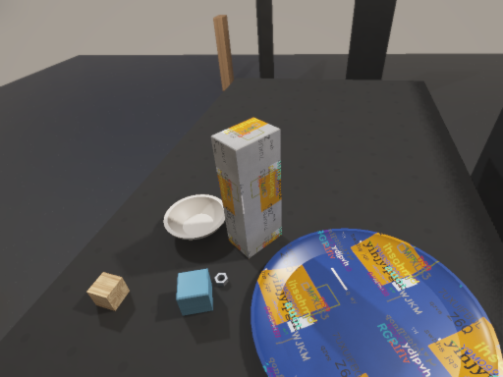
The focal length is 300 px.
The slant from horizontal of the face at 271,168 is 90 deg.
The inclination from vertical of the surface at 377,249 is 66 deg.
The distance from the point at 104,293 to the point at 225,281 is 12.5 cm.
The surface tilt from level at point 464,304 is 29 deg.
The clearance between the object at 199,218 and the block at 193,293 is 5.4 cm.
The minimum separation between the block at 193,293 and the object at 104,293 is 6.2 cm.
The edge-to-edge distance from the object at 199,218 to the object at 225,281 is 5.0 cm.
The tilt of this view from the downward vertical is 52 deg.
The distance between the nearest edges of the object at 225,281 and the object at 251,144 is 3.5 cm.
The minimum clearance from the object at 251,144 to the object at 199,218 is 1.0 cm.
